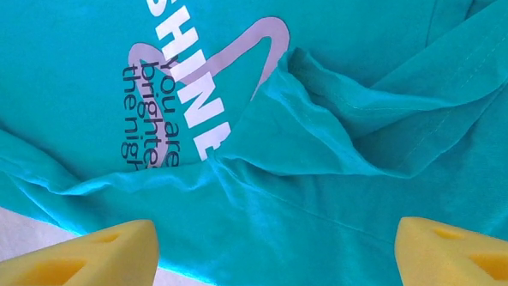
fingertip distance (the teal t-shirt seen at (275, 80)): 10.2 centimetres.
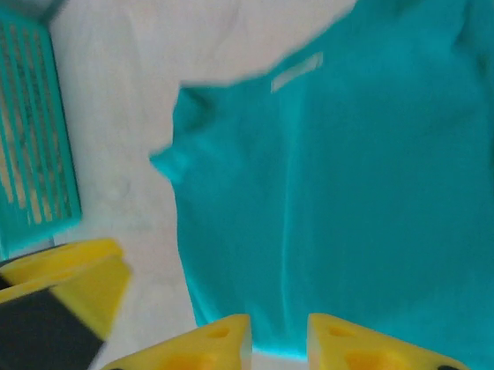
fingertip distance (the teal cloth seen at (405, 107)): 12.9 centimetres.
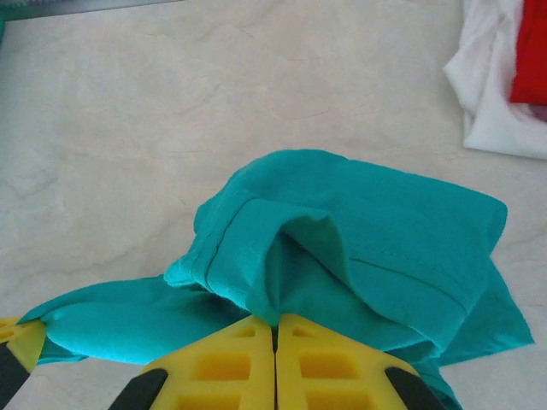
fingertip distance (the cloth seen at (498, 125)): 28.0 centimetres.
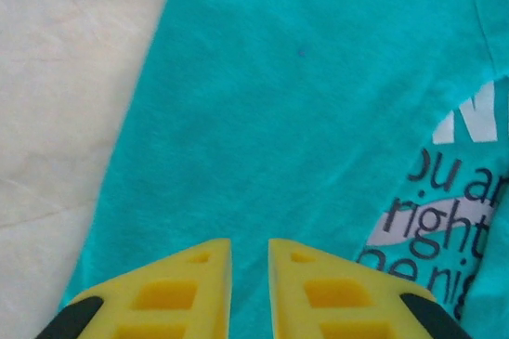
fingertip distance (the teal cloth seen at (328, 25)): 7.5 centimetres.
